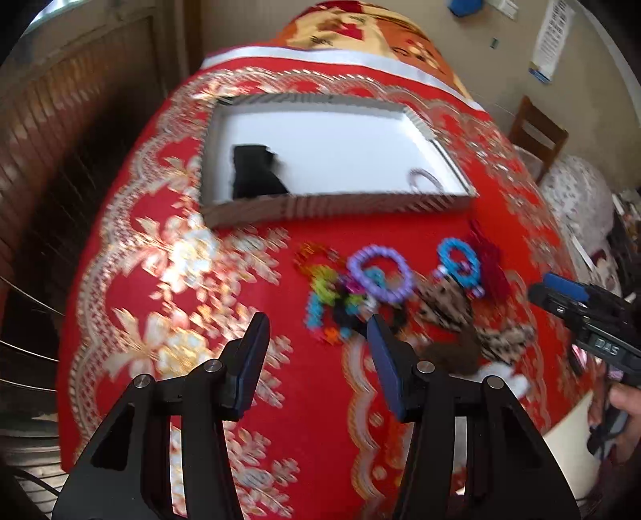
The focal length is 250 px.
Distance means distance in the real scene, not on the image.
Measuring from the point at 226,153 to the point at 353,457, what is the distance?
1.152 ft

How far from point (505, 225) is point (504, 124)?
3.204 feet

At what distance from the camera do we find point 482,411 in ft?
0.185

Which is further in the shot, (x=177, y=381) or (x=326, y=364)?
(x=326, y=364)

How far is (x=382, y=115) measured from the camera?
0.372 metres

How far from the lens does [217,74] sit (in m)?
0.349

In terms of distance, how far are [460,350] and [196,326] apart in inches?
9.12

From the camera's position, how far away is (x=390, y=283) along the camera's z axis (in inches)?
8.94

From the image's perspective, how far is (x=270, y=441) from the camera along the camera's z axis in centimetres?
15.0

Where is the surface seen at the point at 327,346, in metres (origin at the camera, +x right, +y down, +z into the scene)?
(0.009, 0.069, 0.193)

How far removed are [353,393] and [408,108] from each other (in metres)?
0.441

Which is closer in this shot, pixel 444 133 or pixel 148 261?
pixel 148 261

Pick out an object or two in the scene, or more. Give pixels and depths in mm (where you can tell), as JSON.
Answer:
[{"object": "black pouch", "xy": [257, 172], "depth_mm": 205}, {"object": "purple bead bracelet", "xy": [381, 276]}, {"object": "silvery bracelet", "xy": [423, 178]}, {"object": "blue bead bracelet", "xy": [459, 264]}, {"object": "striped tray", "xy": [341, 206], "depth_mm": 236}]

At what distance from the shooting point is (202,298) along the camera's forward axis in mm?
194

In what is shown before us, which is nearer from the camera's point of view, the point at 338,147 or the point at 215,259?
the point at 215,259

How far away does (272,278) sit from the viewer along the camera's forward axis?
212mm

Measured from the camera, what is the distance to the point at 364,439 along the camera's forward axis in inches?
6.27

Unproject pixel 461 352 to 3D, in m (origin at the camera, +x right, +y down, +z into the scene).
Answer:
(0.132, 0.082, 0.188)
